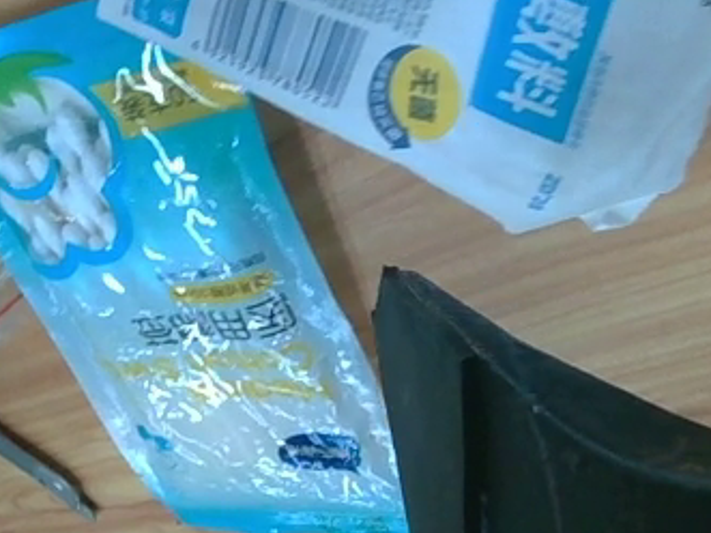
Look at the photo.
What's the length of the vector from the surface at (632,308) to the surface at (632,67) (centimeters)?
6.4 cm
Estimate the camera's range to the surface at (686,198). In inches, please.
7.1 in
